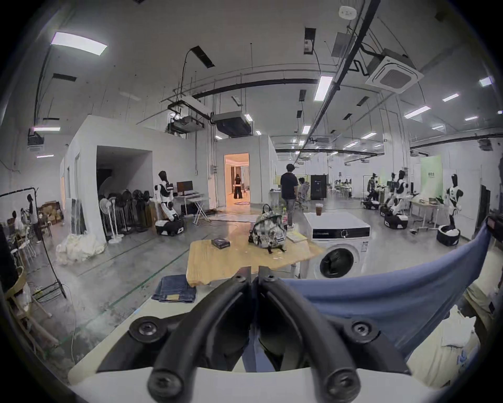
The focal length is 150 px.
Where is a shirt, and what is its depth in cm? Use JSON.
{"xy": [289, 179], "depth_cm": 364.5}
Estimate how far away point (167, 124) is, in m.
4.793
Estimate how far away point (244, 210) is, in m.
5.735
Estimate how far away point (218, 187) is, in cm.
655.8
